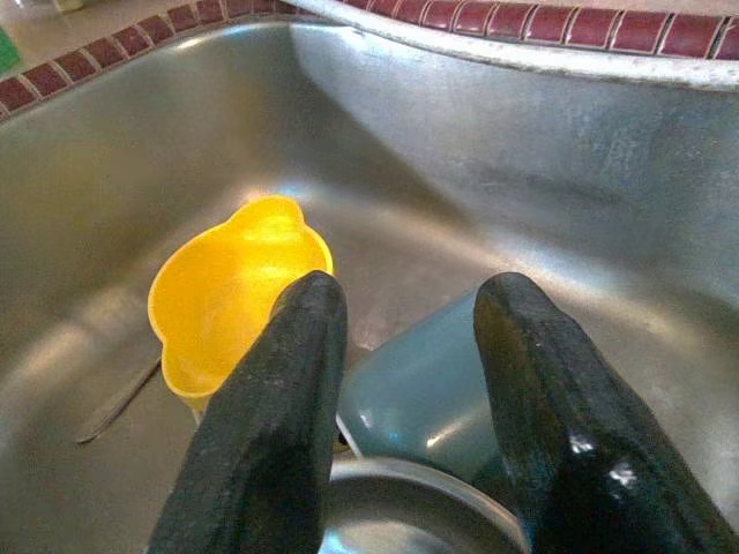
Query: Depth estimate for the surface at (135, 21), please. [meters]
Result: 0.299
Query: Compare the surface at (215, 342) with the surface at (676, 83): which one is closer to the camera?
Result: surface at (676, 83)
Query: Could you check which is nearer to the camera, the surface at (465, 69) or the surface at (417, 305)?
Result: surface at (465, 69)
